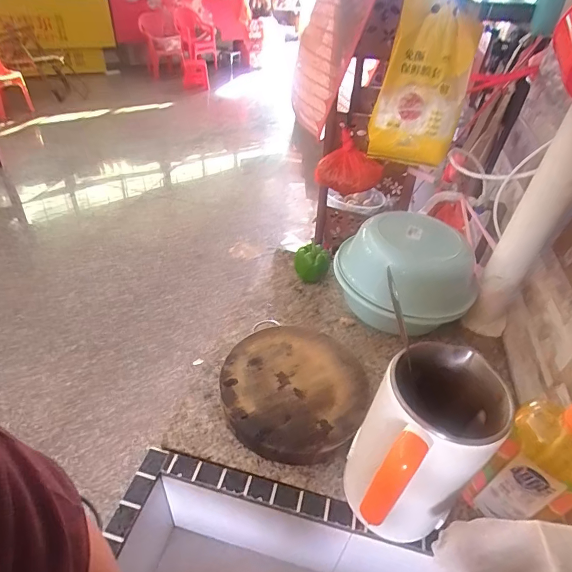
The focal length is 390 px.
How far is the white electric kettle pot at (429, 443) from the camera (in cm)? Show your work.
Edge pixels: (480, 354), (358, 519)
Real size ≈ 26.5 cm
Size in the image = √((480 - 358)² + (519 - 354)²) = 205 px
Distance from the camera = focal length · real size / size in the image = 390 · 26.5 / 205 = 50.4 cm
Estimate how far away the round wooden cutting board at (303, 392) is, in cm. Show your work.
Edge pixels: (219, 389), (370, 389)
Real size ≈ 27.3 cm
Size in the image = 370 - 219 = 151 px
Distance from the camera = focal length · real size / size in the image = 390 · 27.3 / 151 = 70.5 cm
